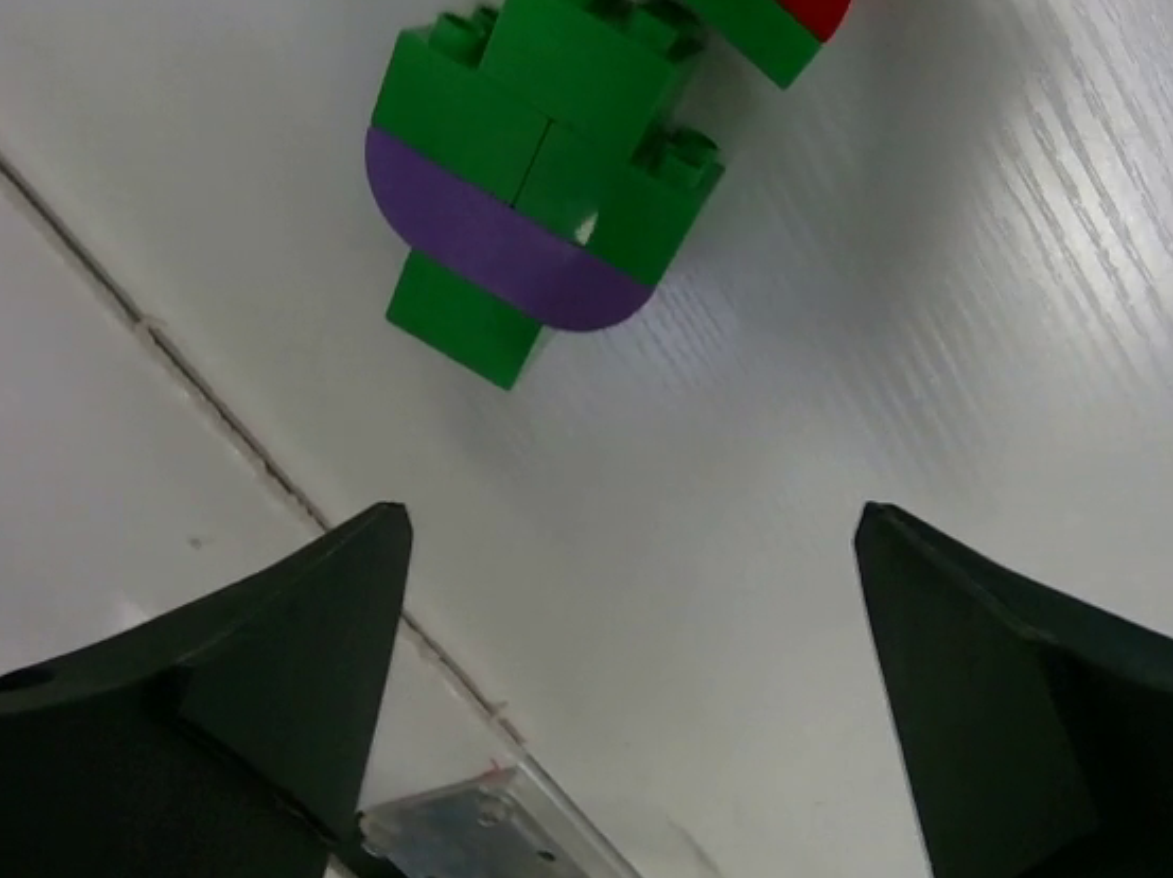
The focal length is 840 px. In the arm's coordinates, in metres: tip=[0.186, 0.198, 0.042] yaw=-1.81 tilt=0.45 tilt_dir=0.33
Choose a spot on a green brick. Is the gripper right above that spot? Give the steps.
Green brick: pixel (601, 62)
Spot straight below the gripper: (696, 376)
Error right in the image ~ -0.011 m
Error up in the image ~ 0.072 m
Image right, in the arm's axes = (cos(yaw), sin(yaw)) = (cos(-1.81), sin(-1.81)) = (-0.237, -0.972)
Image up, in the arm's axes = (-sin(yaw), cos(yaw)) = (0.972, -0.237)
Move = error right * image right + error up * image up = -0.011 * (-0.237, -0.972) + 0.072 * (0.972, -0.237) = (0.073, -0.006) m
New position = tip + move = (0.186, 0.198) + (0.073, -0.006) = (0.259, 0.192) m
Length of the move = sqrt(0.073**2 + (-0.006)**2) = 0.073 m
Lined up (within 0.02 m)? 0.073 >= 0.02, so no
